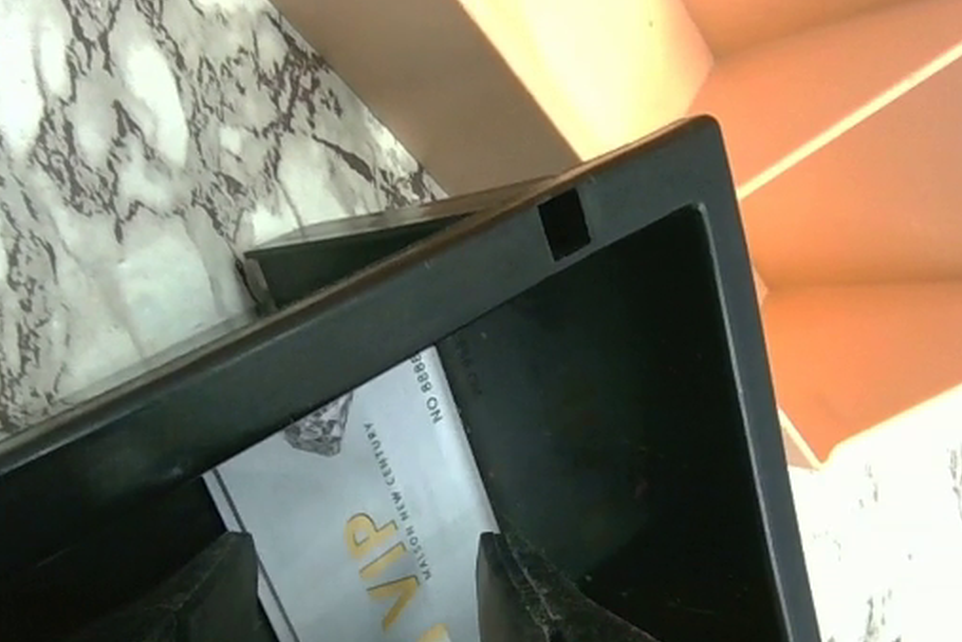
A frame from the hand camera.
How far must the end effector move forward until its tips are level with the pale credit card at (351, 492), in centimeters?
2.0

